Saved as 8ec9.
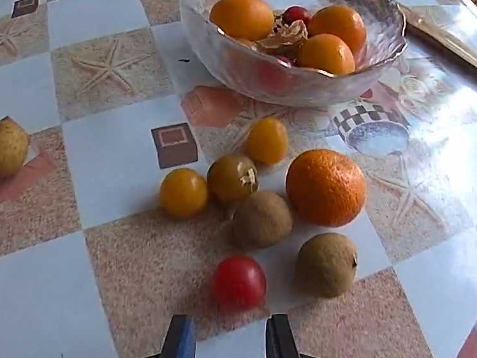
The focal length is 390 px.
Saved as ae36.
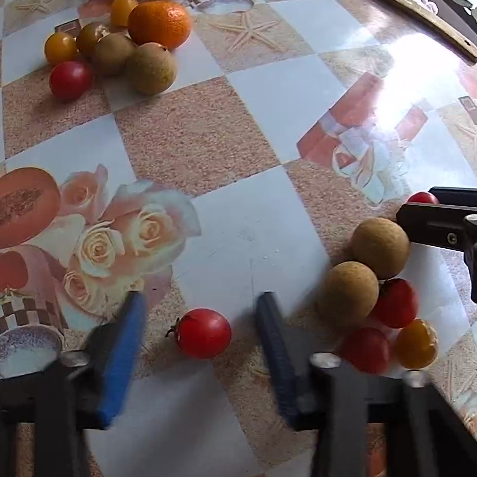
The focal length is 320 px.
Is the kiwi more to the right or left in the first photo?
right
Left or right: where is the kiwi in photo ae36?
left
